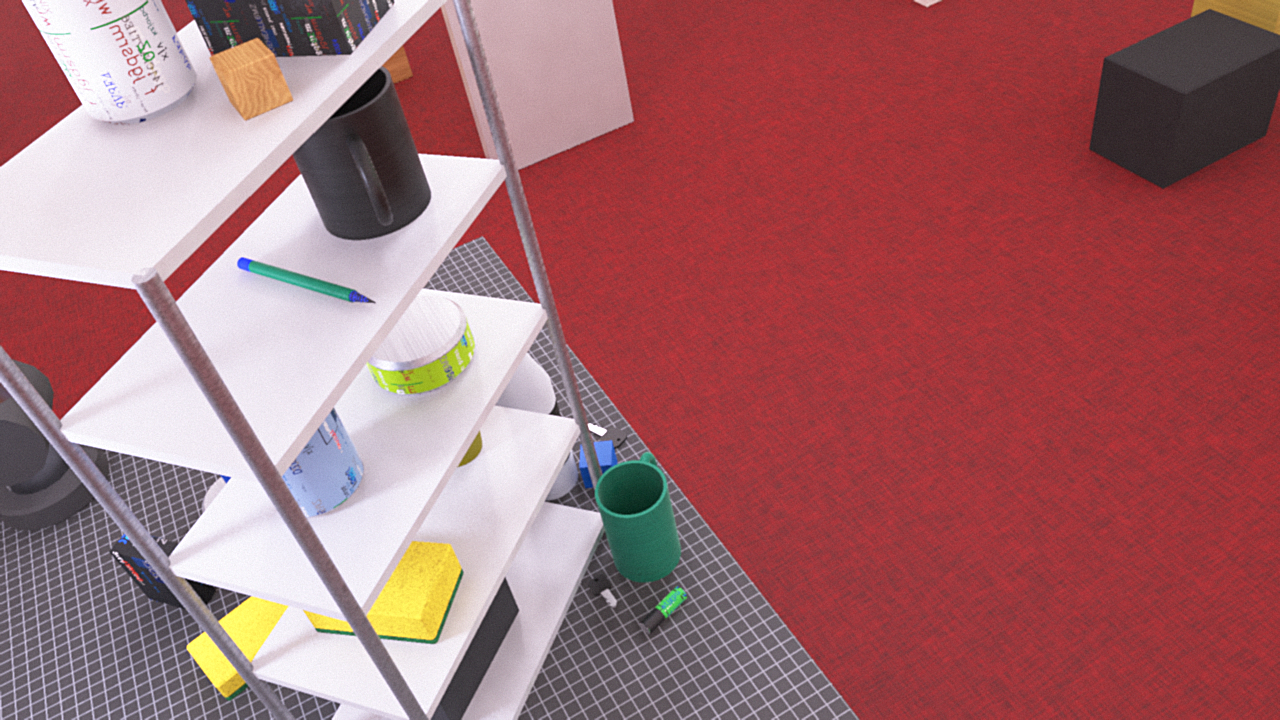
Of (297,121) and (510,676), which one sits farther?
(510,676)

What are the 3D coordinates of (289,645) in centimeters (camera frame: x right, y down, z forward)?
(-27.7, 22.6, 81.9)

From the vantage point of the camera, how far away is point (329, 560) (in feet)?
2.015

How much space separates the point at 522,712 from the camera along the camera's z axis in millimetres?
911

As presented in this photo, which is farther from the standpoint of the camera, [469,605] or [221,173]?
[469,605]

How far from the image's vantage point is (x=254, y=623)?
99.0cm

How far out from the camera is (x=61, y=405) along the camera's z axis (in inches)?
94.10

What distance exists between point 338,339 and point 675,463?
1.378 metres

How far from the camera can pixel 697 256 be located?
2.424 metres

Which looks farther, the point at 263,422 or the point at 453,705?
the point at 453,705

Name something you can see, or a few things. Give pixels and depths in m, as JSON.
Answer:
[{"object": "key", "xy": [610, 435], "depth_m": 1.130}, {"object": "battery", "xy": [663, 610], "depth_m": 0.948}]

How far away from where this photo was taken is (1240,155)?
2.383m

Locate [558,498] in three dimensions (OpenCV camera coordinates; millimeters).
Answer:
(-85, 145, 1082)

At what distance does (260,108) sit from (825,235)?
1959 mm

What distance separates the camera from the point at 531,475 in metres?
0.909

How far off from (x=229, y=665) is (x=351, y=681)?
240mm

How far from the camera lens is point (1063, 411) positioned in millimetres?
1920

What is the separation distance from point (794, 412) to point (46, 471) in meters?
1.297
